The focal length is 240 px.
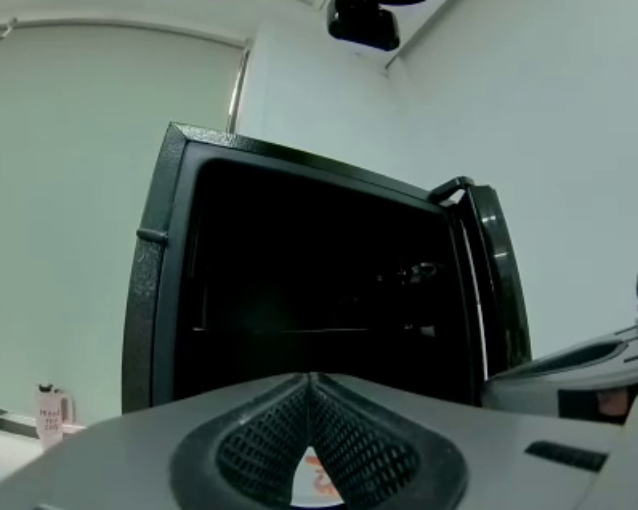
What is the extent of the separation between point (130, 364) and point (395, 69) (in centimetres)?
216.4

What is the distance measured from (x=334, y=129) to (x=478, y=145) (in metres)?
0.81

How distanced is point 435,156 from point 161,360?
1650 millimetres

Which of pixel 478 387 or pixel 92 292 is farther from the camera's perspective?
pixel 92 292

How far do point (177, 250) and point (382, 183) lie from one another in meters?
0.24

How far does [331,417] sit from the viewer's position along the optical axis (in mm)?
90

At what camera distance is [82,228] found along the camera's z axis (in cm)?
67.8

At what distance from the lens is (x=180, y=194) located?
176 millimetres

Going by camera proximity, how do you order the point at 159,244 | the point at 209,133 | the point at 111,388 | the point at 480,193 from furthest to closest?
the point at 111,388 → the point at 480,193 → the point at 209,133 → the point at 159,244

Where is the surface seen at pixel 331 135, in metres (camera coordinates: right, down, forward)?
(0.060, -0.568, 1.083)

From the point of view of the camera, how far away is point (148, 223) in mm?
157

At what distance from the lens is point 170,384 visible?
13.2 cm

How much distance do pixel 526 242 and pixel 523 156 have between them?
1.390 feet

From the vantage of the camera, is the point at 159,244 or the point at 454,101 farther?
the point at 454,101

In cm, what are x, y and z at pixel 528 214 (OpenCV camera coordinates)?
(94.2, -18.5, 89.8)

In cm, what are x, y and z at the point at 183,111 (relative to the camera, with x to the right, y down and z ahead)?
(-62.6, -67.6, 94.1)

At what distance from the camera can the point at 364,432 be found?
0.238 ft

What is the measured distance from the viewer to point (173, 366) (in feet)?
0.45

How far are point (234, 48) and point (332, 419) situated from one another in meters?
1.75

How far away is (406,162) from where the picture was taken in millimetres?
1286

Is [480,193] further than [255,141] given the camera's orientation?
Yes

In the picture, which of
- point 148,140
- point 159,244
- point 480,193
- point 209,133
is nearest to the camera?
point 159,244

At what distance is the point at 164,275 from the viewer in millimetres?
153
